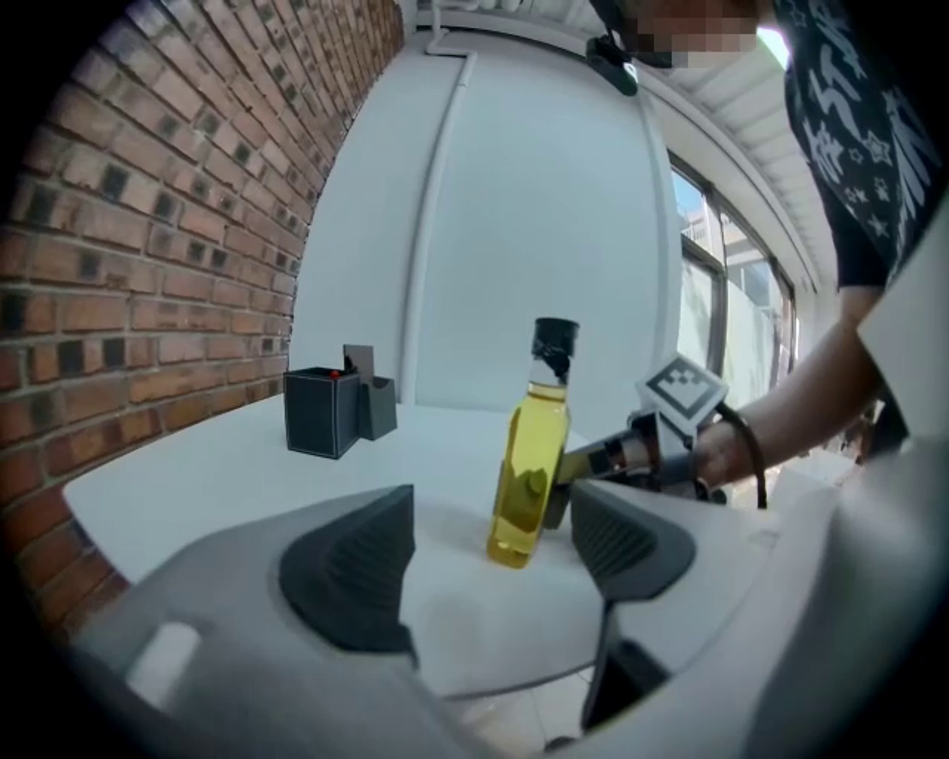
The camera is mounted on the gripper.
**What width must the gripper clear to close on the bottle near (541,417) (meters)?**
0.04 m

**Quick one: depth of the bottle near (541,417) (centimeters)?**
15 cm

